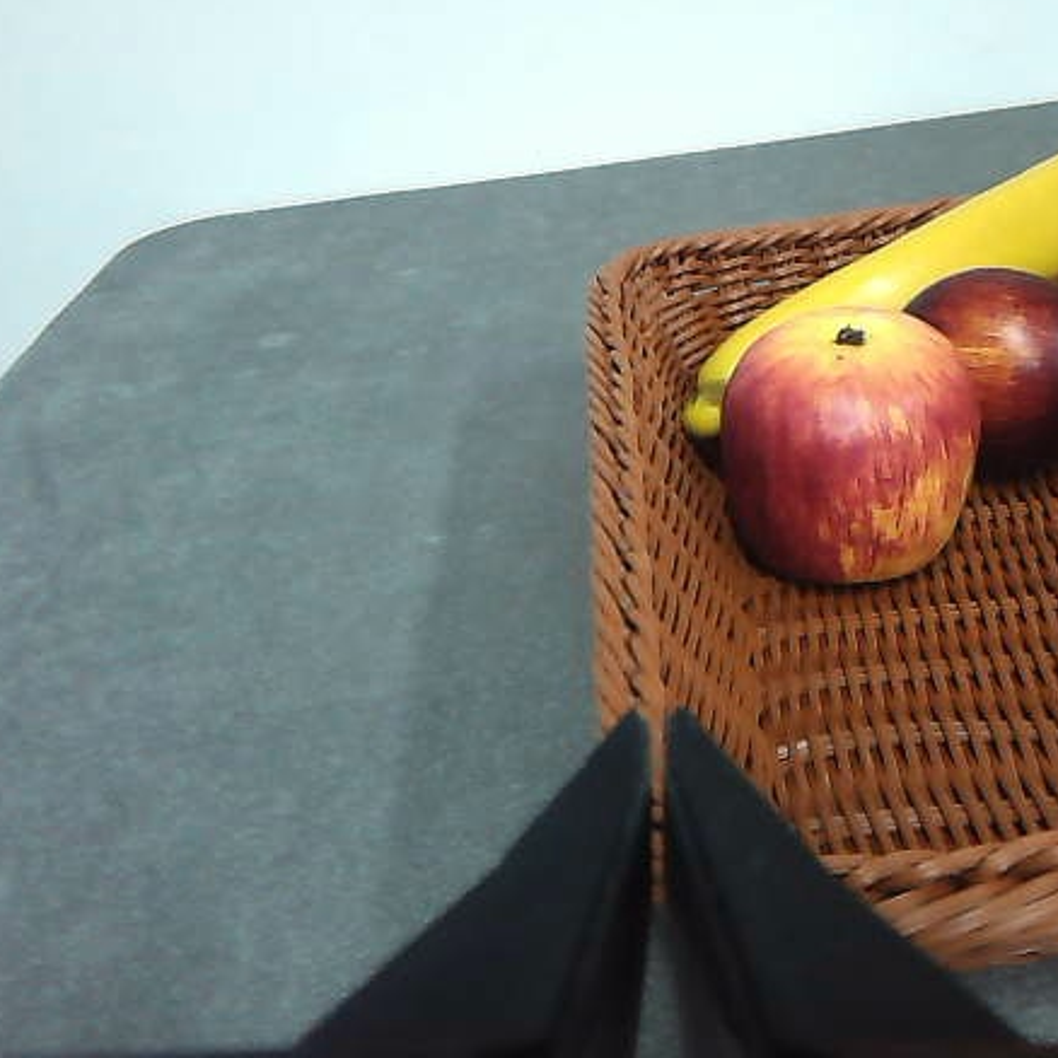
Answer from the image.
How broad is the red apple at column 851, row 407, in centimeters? about 6.5 cm
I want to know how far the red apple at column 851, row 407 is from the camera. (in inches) about 10.7 in
